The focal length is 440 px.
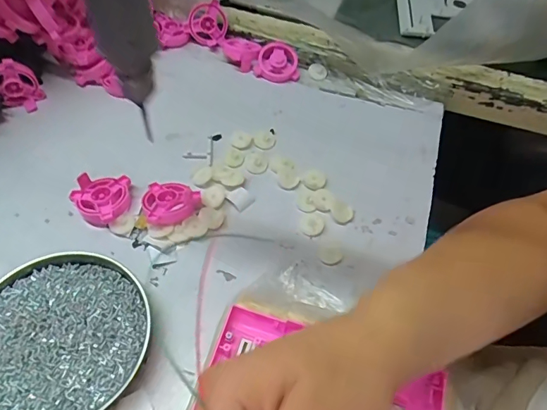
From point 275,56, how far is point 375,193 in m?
0.219

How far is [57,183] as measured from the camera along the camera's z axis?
0.436m

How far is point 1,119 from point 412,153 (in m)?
0.459

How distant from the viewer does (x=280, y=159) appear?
0.471 meters

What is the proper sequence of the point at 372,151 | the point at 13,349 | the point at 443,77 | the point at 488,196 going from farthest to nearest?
1. the point at 488,196
2. the point at 443,77
3. the point at 372,151
4. the point at 13,349

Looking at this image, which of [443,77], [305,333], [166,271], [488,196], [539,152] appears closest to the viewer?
[305,333]

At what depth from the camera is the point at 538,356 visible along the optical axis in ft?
1.393

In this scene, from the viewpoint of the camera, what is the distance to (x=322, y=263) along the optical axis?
40.5cm

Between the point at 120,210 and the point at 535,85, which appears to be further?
the point at 535,85

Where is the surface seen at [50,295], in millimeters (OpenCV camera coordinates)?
(-175, 71, 343)

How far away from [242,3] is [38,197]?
1.192 ft

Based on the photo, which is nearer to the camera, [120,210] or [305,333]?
[305,333]

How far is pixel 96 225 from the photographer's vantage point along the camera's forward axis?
412 millimetres

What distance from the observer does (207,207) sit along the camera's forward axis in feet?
1.406

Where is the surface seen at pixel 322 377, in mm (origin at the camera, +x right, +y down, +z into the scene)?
(19, 67, 170)

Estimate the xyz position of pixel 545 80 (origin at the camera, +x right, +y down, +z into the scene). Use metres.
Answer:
(0.346, -0.158, 0.556)

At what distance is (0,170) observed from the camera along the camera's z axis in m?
0.440

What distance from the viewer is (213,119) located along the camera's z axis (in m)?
0.494

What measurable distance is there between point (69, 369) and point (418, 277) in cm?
26.1

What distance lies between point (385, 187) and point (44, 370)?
0.355 m

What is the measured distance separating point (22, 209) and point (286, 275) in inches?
10.21

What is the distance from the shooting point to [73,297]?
0.343 meters

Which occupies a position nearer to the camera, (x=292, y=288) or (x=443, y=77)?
(x=292, y=288)
